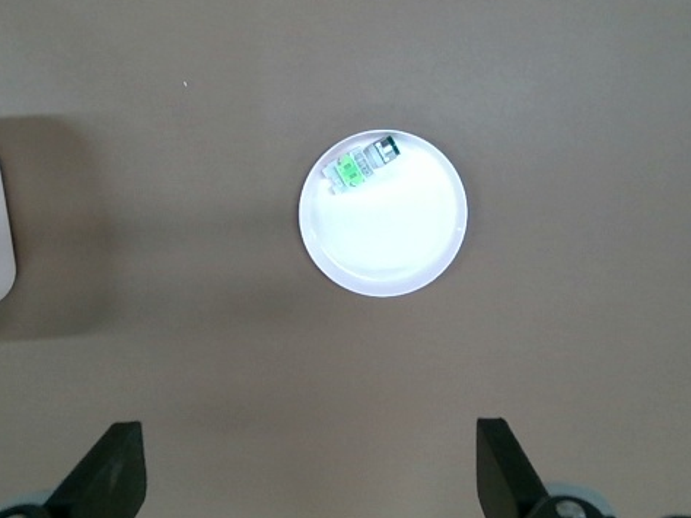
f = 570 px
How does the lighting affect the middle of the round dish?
The middle of the dish is so bright that it looks washed out.
What distance is there between the spot at pixel 209,514 and the spot at 388,245 in inches? Reply in plain English.
Approximately 15.9 inches.
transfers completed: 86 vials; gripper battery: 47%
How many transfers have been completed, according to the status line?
86 vials
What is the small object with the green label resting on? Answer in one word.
Plate
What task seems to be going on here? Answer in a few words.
Moving a small vial on or off a plate
